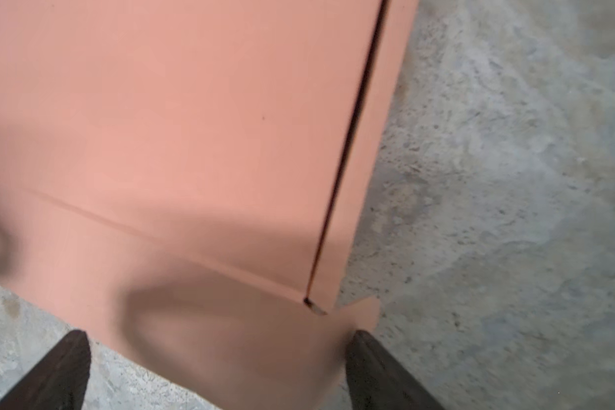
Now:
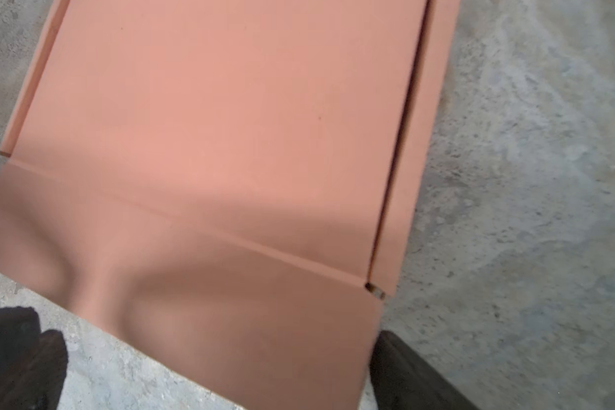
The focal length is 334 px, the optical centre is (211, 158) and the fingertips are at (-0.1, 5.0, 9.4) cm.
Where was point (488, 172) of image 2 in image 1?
[449, 167]
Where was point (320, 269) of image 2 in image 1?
[260, 283]
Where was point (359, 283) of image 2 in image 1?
[299, 298]
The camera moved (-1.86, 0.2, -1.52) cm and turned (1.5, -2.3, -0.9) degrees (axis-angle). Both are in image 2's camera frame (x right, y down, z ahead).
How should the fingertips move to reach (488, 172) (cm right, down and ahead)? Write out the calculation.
Match in image 1: (449, 167)
Lens distortion: small
Without the rotation = (449, 167) rotated by (-1.5, 2.3, 0.9) degrees = (470, 180)
Disparity in x = 470 - 488 = -18 px
Pixels from centre = 470 - 211 = 259 px
Depth = (focal length * move right - pixels from centre * move ahead) / disparity = (334 * (-1.86) - 259 * (-1.52)) / (-18) = (-621.24 - (-393.68)) / (-18) = -227.56 / (-18) = 12.6 cm
Right of the camera = (x - centre x) * depth / focal length = (488 - 211) * 12.6 / 334 = 10.4 cm
Down from the camera = (y - centre y) * depth / focal length = (172 - 158) * 12.6 / 334 = 0.5 cm
Offset = (right, down, depth) - fingertips = (10.4, 0.5, 12.6) - (-0.1, 5.0, 9.4) = (10.5, -4.5, 3.2) cm
Between the fingers? no
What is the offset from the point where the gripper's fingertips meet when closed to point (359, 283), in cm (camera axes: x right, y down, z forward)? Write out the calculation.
Match in image 1: (299, 298)
Lens distortion: small
Without the rotation = (299, 298) rotated by (-1.5, 2.3, 0.9) degrees = (312, 312)
Disparity in x = 312 - 359 = -47 px
Pixels from centre = 312 - 211 = 101 px
Depth = (focal length * move right - pixels from centre * move ahead) / disparity = (334 * (-1.86) - 101 * (-1.52)) / (-47) = (-621.24 - (-153.52)) / (-47) = -467.72 / (-47) = 10.0 cm
Right of the camera: about 4.4 cm
Down from the camera: about 3.5 cm
Offset = (right, down, depth) - fingertips = (4.4, 3.5, 10.0) - (-0.1, 5.0, 9.4) = (4.5, -1.5, 0.6) cm
Between the fingers? maybe
